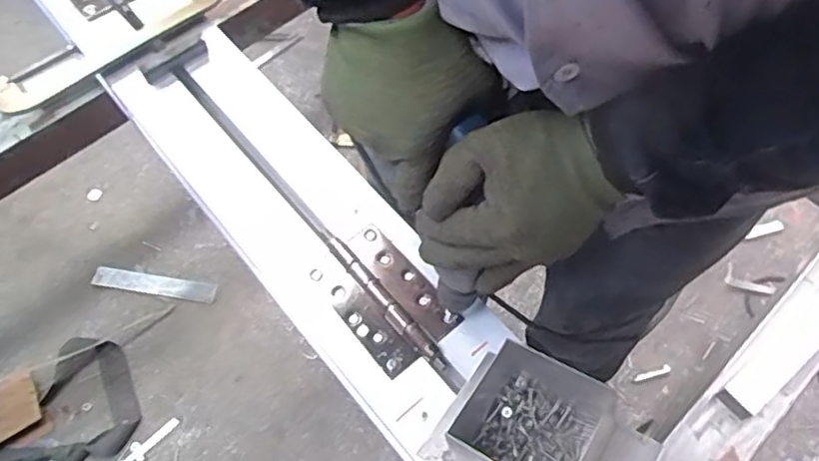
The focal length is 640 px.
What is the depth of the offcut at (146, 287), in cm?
130.4
